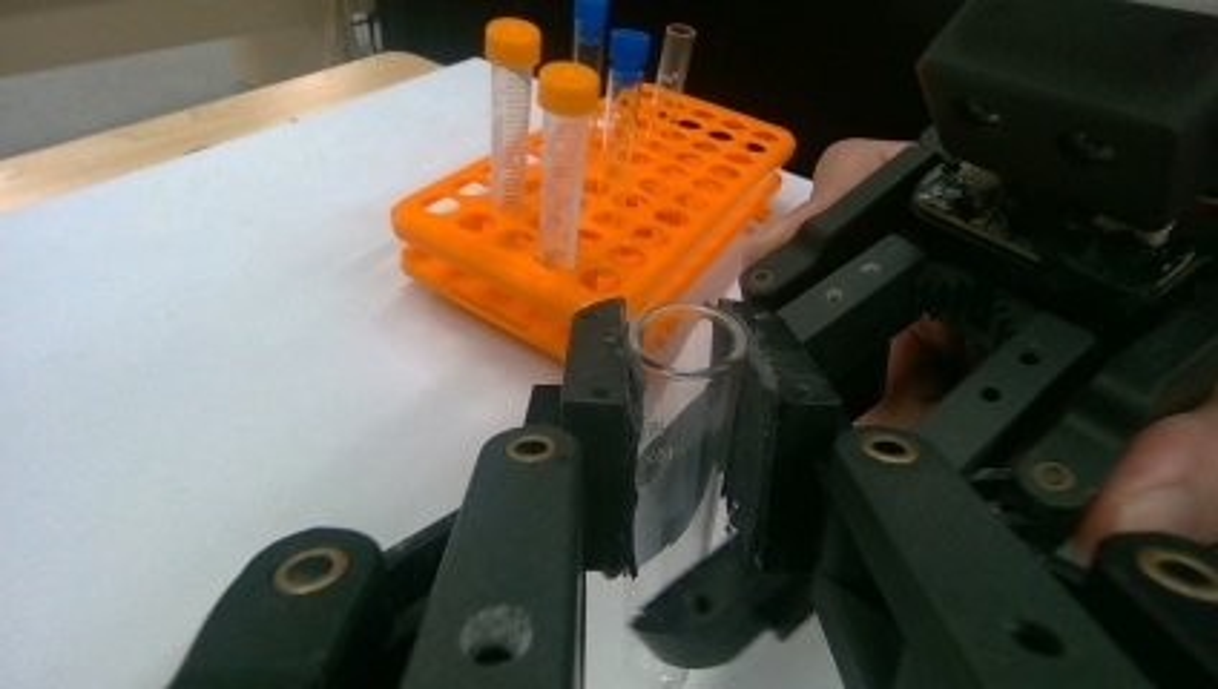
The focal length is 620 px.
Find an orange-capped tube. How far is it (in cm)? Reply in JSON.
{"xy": [570, 96], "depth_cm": 20.8}
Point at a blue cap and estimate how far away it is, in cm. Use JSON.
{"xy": [590, 27], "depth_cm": 29.7}
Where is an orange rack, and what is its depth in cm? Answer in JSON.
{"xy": [662, 222], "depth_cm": 30.0}
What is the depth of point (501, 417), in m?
0.262
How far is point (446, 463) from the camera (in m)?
0.242
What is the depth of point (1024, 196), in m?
0.118
